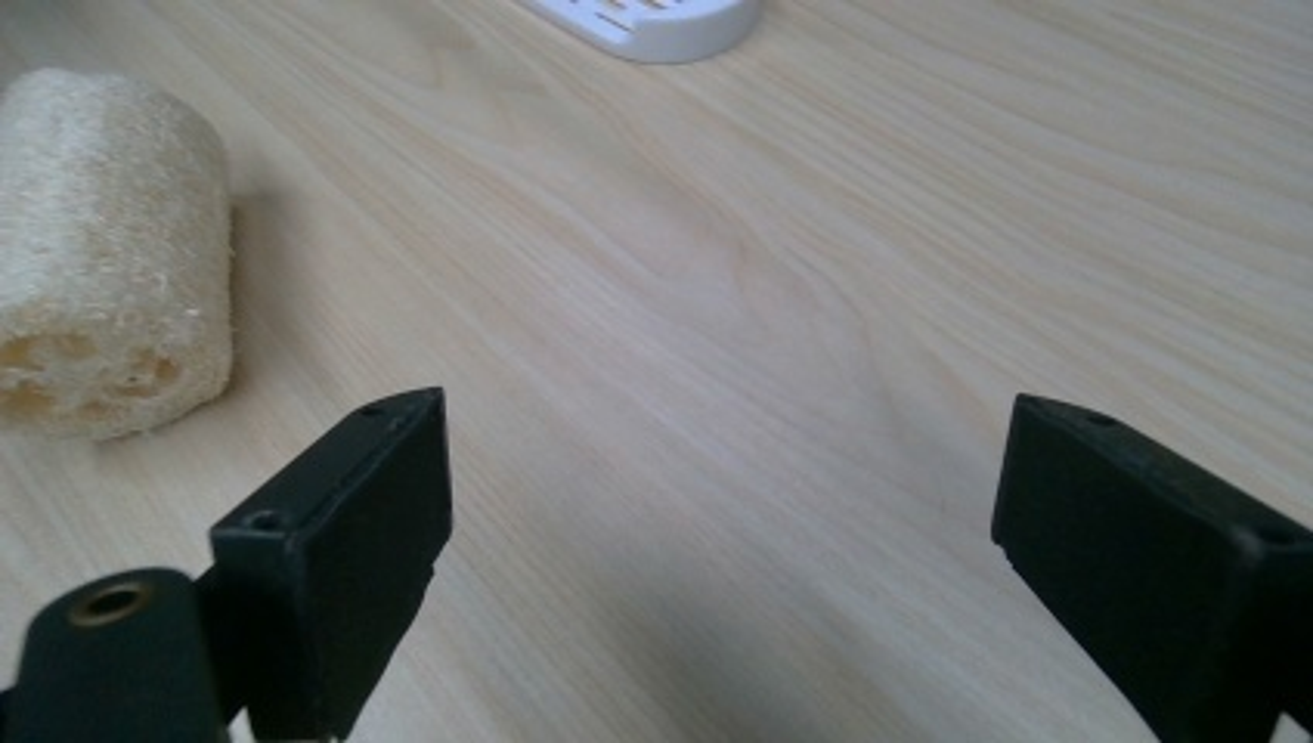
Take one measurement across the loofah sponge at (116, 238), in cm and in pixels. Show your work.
Physical span: about 8.6 cm
Edges: (116, 78), (116, 434)
Span in pixels = 434 - 78 = 356 px
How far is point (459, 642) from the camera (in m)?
0.14
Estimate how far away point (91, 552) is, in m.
0.15
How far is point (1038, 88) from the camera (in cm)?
22.1
